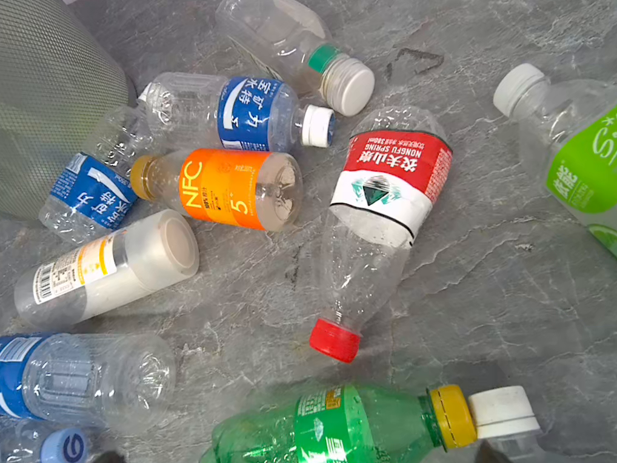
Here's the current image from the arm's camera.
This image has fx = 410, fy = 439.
Operator: If a robot misplaced the white-capped bottle near <137, 260> onto the green bottle near <323, 453>'s location, which direction in the image fixes it, right or left?
Robot: Left
Operator: If one person said the white-capped bottle near <137, 260> is left of the green bottle near <323, 453> and another said the green bottle near <323, 453> is left of the white-capped bottle near <137, 260>, which claim would be wrong, the first claim or the second claim?
Robot: The second claim
Operator: A curtain is raised over the photo from its bottom edge. Which of the white-capped bottle near <137, 260> or the green bottle near <323, 453> gets covered first?
Robot: The green bottle
Operator: Using a camera frame where z increases straight out from the lens, is the z value of the green bottle near <323, 453> smaller than that of the white-capped bottle near <137, 260>?
Robot: Yes
